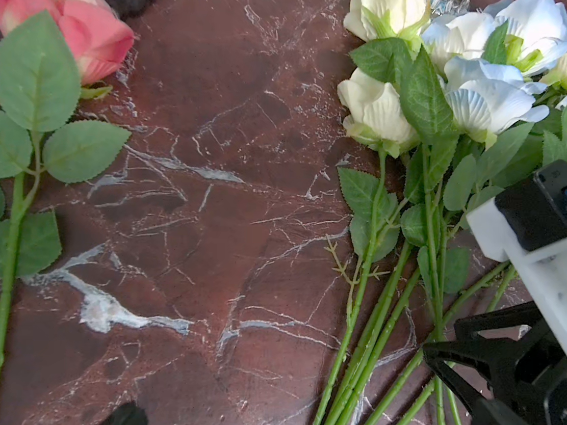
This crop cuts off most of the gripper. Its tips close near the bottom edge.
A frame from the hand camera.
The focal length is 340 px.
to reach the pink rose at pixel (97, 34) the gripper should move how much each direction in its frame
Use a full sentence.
Move 12.9 cm to the left, 8.9 cm up and 17.2 cm forward.
